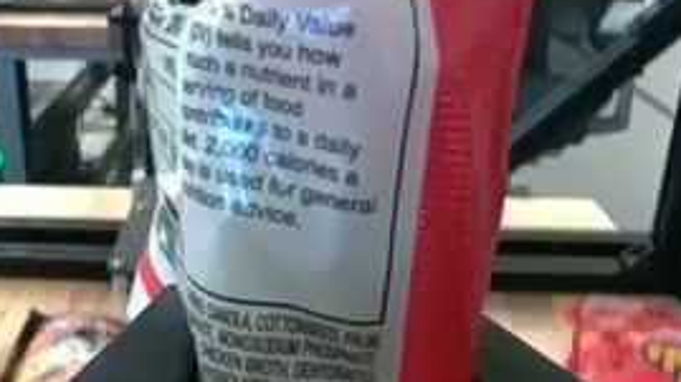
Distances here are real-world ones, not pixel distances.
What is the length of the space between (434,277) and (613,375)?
0.453m

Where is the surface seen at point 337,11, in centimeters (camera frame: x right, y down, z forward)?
(0.0, -1.5, 6.9)

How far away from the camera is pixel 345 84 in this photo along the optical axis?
7.0cm

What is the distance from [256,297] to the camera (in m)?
0.076

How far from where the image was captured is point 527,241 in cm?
68.0

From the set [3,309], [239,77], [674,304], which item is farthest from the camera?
[674,304]

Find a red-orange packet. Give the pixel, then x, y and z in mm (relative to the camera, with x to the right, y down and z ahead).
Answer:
(343, 127), at (0, -5, 71)

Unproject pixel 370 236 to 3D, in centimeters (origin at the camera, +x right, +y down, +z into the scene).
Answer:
(0.2, 0.4, 7.4)

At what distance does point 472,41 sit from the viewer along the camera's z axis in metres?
0.071

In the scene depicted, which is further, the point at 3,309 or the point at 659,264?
the point at 659,264

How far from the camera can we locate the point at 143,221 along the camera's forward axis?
66.2 centimetres

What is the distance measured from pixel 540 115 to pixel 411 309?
21.40 inches

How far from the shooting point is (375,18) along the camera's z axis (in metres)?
0.069

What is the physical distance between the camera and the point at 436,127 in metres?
0.072

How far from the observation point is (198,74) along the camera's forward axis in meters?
0.074

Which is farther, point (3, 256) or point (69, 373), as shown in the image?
point (3, 256)

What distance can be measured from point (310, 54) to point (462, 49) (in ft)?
0.042

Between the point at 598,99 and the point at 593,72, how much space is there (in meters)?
0.019
